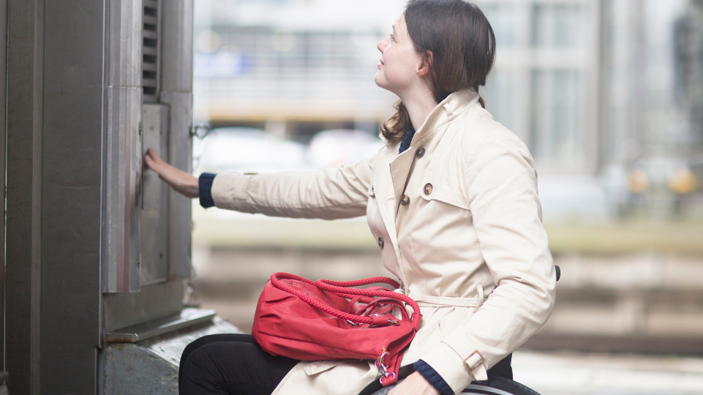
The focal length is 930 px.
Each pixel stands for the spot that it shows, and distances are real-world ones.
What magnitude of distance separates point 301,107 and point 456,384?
42106 mm

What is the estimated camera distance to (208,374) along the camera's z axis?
215 centimetres

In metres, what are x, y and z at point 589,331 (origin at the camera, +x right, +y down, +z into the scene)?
(2.28, 1.29, 8.89)

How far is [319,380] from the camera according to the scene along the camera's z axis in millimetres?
2072

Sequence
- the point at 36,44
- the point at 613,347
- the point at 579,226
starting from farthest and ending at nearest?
1. the point at 579,226
2. the point at 613,347
3. the point at 36,44

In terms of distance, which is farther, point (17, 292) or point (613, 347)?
point (613, 347)

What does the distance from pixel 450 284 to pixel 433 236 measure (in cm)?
11

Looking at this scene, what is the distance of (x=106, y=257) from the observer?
2.62 metres

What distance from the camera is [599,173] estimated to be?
16.2 metres

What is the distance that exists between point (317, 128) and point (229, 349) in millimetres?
42498

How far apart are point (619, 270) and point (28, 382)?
27.4ft

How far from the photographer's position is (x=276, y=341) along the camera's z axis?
6.78 ft

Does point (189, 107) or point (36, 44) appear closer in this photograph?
point (36, 44)

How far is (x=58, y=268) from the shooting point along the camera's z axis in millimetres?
2633

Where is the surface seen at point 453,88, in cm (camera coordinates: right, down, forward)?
(24, -26, 220)

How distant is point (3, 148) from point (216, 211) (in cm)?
1617

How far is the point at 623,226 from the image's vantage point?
1459 cm

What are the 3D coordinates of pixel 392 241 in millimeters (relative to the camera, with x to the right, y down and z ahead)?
(95, 101, 2156)

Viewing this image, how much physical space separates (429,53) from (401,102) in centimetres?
21

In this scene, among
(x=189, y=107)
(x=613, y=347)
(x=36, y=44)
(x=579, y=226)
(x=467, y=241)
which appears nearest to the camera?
(x=467, y=241)

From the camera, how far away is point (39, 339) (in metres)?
2.65

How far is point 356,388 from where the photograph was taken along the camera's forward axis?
2047mm

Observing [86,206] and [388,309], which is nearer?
[388,309]
